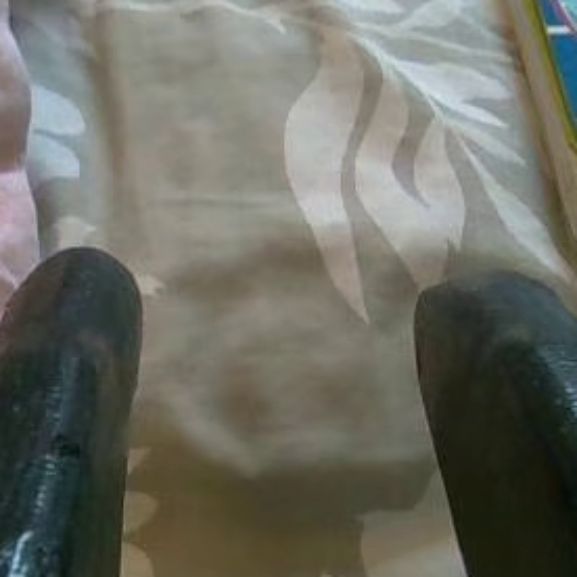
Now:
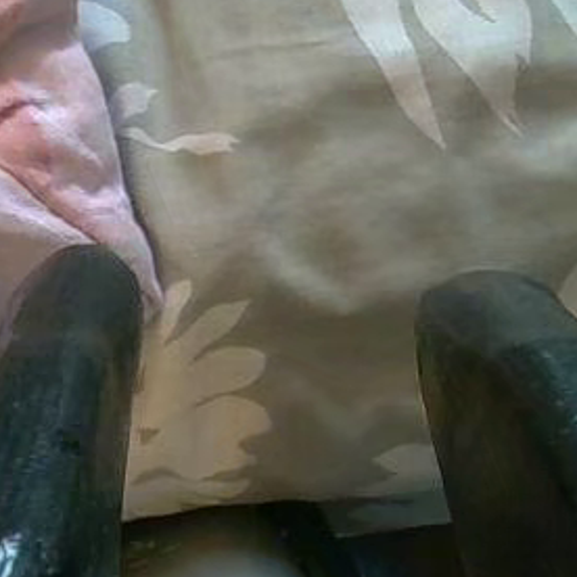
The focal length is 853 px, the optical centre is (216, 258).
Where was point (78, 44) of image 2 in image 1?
[21, 172]
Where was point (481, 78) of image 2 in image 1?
[411, 259]
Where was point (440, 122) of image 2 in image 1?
[365, 296]
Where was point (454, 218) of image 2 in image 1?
[370, 393]
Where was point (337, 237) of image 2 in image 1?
[249, 396]
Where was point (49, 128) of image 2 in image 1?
out of view
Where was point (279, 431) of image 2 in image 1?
out of view
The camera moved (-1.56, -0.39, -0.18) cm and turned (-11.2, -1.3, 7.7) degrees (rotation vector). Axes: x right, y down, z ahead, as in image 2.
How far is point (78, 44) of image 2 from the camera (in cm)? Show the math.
Match in image 1: (21, 172)
Lens distortion: small
Without the rotation = (21, 172) rotated by (11.2, 1.3, -7.7) degrees = (13, 26)
Disparity in x = 13 − 78 = -65 px
Pixels from centre = 13 − 216 = -203 px
Depth = (focal length × move right − pixels from centre × move ahead) ÷ disparity = (853 × (-1.56) − (-203) × (-0.18)) ÷ (-65) = (-1330.68 − 36.54) ÷ (-65) = -1367.22 ÷ (-65) = 21.0 cm
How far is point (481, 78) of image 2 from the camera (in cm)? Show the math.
Match in image 1: (411, 259)
Lens distortion: small
Without the rotation = (411, 259) rotated by (11.2, 1.3, -7.7) degrees = (423, 62)
Disparity in x = 423 − 481 = -58 px
Pixels from centre = 423 − 216 = 207 px
Depth = (focal length × move right − pixels from centre × move ahead) ÷ disparity = (853 × (-1.56) − 207 × (-0.18)) ÷ (-58) = (-1330.68 − (-37.26)) ÷ (-58) = -1293.42 ÷ (-58) = 22.3 cm
